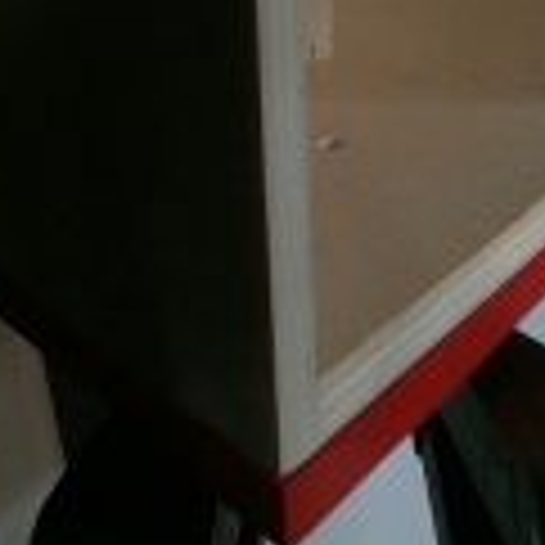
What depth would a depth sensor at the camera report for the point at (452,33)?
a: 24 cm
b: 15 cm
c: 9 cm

b

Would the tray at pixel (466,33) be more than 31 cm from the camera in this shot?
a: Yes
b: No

b

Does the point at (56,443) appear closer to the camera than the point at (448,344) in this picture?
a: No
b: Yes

a

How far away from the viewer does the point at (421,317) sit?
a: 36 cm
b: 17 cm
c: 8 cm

c

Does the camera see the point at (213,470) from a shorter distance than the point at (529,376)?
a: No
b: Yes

b

